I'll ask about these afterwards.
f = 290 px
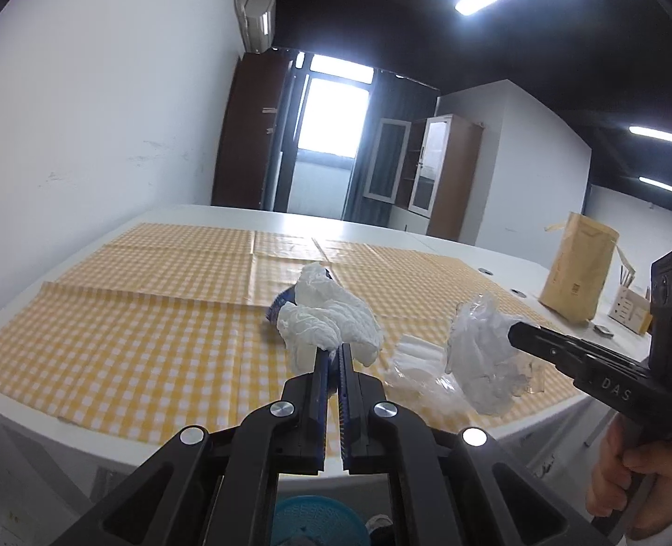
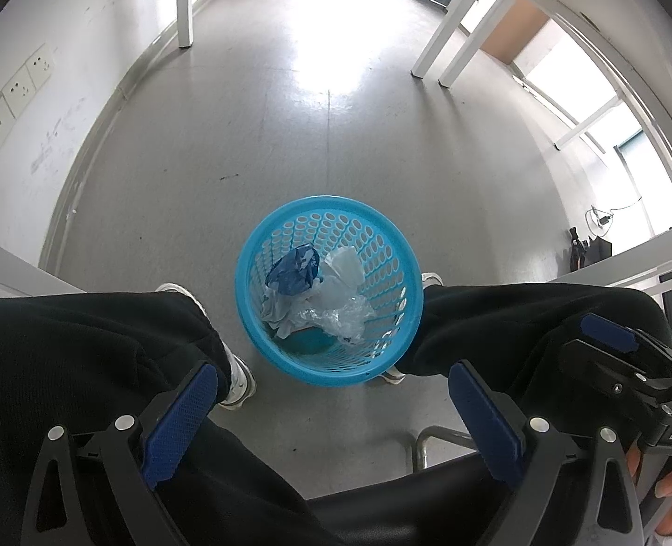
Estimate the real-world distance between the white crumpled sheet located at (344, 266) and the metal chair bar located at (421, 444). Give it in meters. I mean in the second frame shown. 0.45 meters
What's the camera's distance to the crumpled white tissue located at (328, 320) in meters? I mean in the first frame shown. 0.14 meters
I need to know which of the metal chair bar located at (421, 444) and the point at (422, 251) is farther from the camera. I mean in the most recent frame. the point at (422, 251)
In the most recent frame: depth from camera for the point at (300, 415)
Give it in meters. 0.54 meters
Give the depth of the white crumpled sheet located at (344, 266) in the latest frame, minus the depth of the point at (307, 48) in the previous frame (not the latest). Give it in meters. -2.09 meters
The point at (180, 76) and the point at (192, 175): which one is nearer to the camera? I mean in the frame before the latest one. the point at (180, 76)
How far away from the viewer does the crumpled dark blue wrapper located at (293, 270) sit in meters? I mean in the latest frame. 0.49 meters
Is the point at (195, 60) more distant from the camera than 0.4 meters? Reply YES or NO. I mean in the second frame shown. YES
